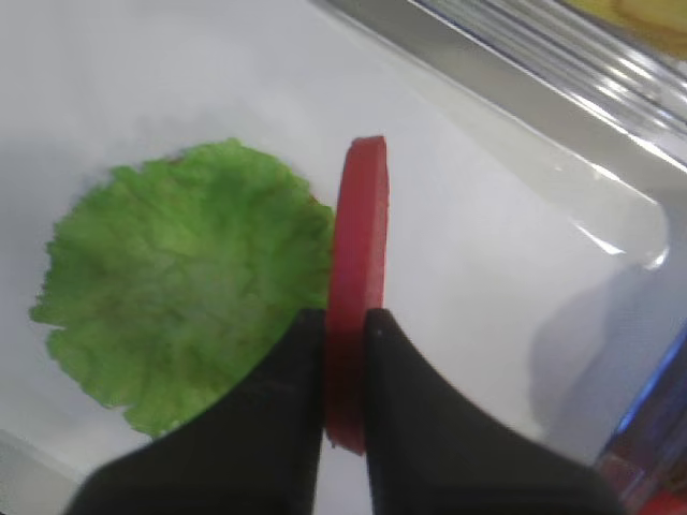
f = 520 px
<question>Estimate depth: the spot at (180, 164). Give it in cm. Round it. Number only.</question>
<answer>20</answer>
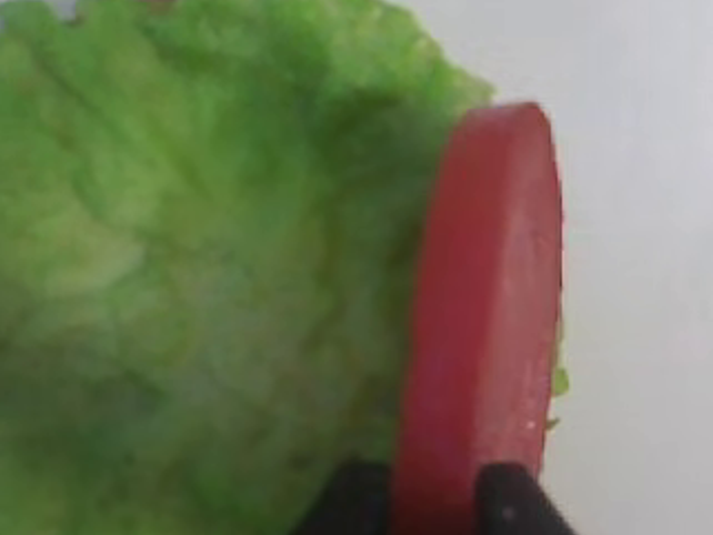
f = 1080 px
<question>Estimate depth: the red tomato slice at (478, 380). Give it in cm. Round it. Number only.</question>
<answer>10</answer>
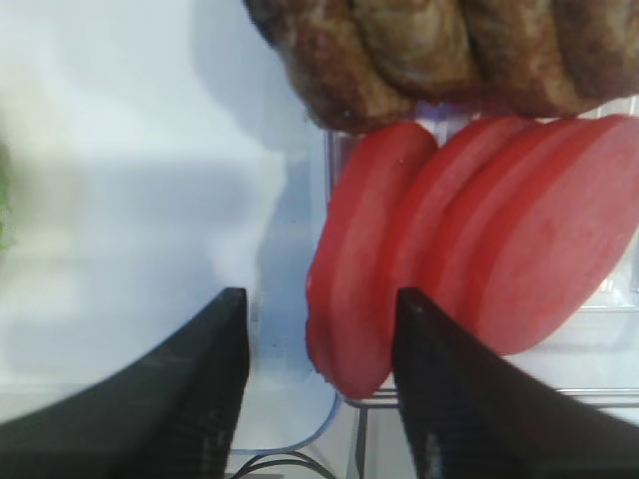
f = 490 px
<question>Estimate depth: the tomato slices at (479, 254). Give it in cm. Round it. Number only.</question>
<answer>13</answer>
